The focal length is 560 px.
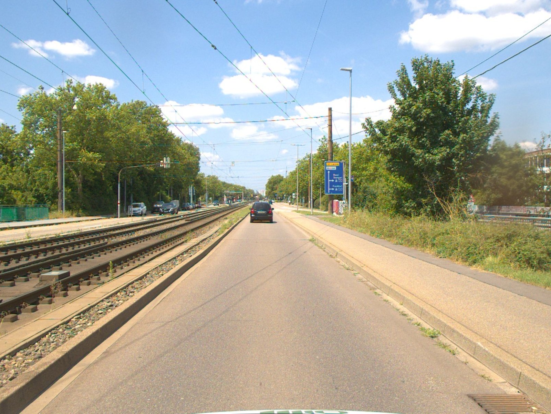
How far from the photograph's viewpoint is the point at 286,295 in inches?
377

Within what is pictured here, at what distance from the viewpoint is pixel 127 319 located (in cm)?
724

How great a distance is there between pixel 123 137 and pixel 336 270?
215ft

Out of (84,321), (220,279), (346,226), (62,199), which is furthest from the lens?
(62,199)

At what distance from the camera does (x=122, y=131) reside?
74496 mm

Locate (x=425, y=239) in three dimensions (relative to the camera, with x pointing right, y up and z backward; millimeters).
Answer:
(4352, -910, -16118)

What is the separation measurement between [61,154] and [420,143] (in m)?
49.6

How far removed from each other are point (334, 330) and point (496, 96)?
48.1 feet

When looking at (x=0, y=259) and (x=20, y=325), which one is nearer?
(x=20, y=325)

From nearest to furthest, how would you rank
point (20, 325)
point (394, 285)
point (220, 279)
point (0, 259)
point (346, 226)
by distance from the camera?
point (20, 325)
point (394, 285)
point (220, 279)
point (0, 259)
point (346, 226)

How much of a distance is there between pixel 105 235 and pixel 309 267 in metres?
17.4

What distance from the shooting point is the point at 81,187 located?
65.8m

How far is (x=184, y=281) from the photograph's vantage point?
36.1 ft

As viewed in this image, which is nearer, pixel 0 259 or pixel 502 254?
pixel 502 254

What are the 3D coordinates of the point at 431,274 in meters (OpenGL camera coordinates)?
(3.03, -1.25, -10.83)

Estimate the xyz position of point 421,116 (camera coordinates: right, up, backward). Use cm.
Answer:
(500, 294, -1905)

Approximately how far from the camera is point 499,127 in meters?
19.6

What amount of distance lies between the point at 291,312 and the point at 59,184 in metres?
59.2

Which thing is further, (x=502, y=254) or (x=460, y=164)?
(x=460, y=164)

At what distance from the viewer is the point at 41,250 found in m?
17.2

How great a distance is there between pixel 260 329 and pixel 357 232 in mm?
17794

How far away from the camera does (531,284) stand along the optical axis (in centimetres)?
912

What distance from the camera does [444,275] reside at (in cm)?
1069
